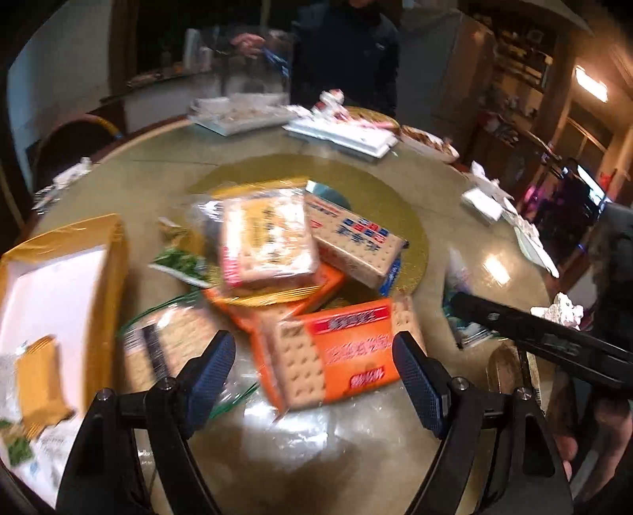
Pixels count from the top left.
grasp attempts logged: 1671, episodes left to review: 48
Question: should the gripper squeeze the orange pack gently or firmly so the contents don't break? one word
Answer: gently

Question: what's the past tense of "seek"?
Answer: sought

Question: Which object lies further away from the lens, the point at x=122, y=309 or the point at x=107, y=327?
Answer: point at x=122, y=309

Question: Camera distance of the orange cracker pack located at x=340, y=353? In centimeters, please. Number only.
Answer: 14.4

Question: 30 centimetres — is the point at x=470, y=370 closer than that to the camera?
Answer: yes

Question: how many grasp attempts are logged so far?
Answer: 1671 grasp attempts

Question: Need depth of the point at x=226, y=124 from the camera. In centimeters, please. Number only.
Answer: 43.6

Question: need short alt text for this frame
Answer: Gripper facing packaged snacks on a round table

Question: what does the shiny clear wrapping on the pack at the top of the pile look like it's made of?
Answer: clear plastic film

